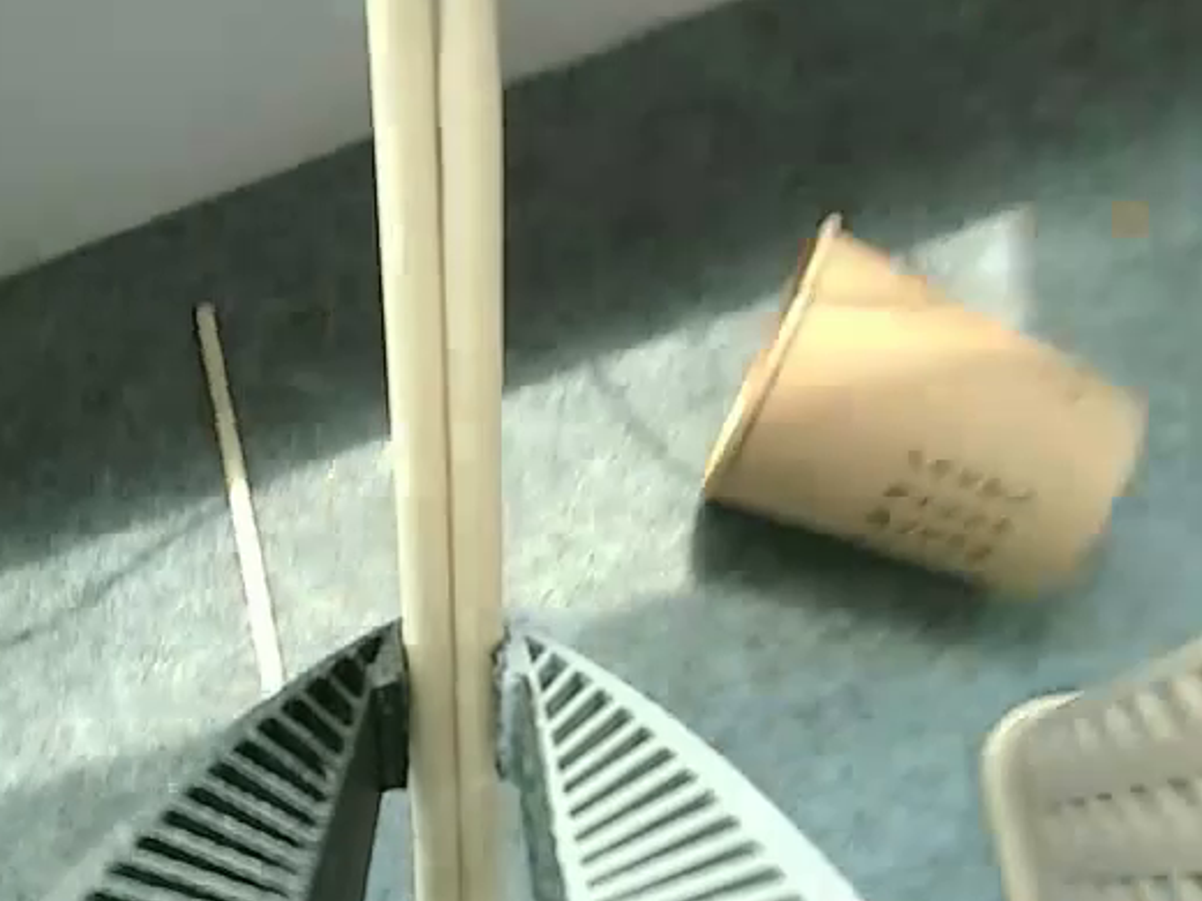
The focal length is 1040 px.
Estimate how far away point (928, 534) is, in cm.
25.2
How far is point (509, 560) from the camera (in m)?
0.306
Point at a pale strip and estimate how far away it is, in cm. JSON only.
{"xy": [234, 463], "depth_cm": 32.8}
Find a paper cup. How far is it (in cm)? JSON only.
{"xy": [902, 426], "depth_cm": 23.9}
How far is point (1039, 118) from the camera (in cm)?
32.0
